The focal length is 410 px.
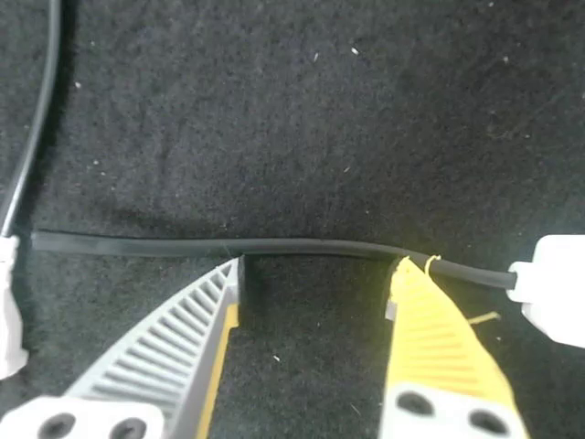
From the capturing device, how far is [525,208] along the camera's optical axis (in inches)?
4.85

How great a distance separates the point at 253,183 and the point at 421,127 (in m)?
0.05

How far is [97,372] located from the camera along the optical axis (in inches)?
3.19

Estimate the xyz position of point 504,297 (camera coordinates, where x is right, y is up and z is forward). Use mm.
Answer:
(68, -26, 128)

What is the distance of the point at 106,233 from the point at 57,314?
2.9 cm

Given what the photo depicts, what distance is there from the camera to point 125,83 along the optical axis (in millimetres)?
110

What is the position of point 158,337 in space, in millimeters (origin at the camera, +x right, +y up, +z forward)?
(-27, -27, 91)

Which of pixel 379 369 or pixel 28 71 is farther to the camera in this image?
pixel 379 369

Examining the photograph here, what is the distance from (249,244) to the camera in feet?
0.39

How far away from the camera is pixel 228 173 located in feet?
0.38

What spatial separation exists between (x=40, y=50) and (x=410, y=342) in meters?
0.12

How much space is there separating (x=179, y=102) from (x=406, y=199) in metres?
0.07

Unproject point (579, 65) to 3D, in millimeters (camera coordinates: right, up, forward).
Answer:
(83, 41, 116)

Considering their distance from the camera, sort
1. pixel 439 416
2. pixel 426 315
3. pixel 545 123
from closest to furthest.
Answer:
pixel 439 416 → pixel 426 315 → pixel 545 123

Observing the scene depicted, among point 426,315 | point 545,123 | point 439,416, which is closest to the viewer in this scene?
point 439,416

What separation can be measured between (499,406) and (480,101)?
0.08 m

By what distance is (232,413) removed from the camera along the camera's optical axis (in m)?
0.13

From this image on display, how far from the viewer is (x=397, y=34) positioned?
112 mm

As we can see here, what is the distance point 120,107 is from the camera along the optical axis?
111mm

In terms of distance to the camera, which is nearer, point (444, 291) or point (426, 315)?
point (426, 315)

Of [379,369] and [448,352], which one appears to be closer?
[448,352]

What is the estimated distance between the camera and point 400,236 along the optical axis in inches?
4.83
